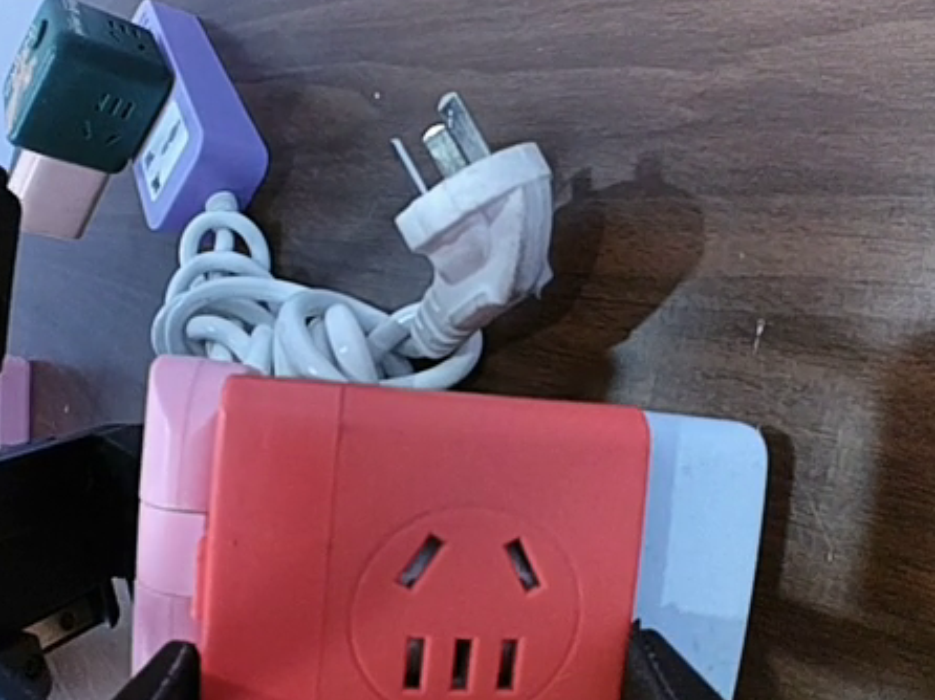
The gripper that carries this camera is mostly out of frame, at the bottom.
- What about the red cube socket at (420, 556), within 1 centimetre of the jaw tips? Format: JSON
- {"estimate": false}
